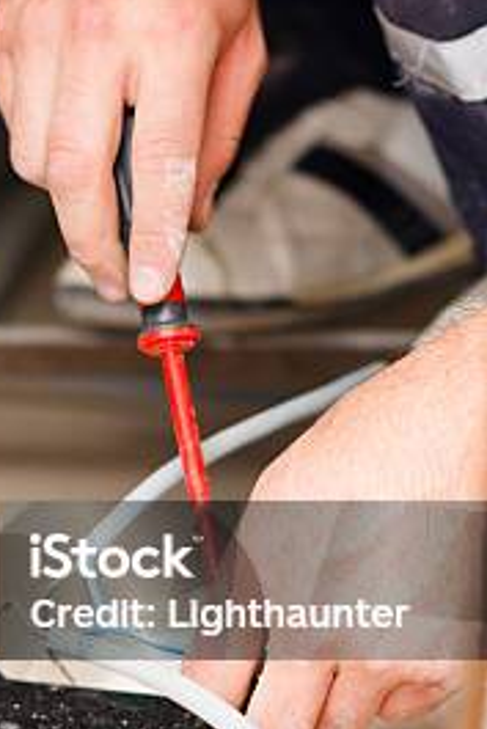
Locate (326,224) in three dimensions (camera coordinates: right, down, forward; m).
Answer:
(0.06, -0.10, 1.45)

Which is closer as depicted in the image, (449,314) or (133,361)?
(449,314)

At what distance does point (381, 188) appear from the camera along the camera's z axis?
1.48m

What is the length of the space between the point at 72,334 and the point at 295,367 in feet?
0.55

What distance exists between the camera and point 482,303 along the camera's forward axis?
3.16ft

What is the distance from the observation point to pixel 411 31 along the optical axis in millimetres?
1076

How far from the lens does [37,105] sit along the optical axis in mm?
897

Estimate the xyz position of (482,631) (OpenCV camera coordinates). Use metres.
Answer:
(0.08, 0.08, 0.63)

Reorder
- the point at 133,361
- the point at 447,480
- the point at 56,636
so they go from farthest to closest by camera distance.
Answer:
1. the point at 133,361
2. the point at 56,636
3. the point at 447,480

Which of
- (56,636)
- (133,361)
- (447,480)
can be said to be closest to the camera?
(447,480)

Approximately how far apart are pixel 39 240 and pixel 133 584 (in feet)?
3.47

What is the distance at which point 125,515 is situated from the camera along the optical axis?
0.91 meters

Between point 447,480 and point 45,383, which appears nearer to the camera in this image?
point 447,480

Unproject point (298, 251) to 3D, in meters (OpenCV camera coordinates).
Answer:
(0.04, -0.08, 1.43)

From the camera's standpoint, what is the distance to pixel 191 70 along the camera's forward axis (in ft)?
2.87

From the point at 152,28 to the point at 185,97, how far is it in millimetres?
38

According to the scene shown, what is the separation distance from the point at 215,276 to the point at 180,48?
52 centimetres

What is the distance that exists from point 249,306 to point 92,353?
12 cm

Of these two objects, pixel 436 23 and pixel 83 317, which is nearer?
pixel 436 23

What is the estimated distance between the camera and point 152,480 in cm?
93

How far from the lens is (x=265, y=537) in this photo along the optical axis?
0.81 meters

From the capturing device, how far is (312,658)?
794 mm

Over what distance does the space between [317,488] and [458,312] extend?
21 cm
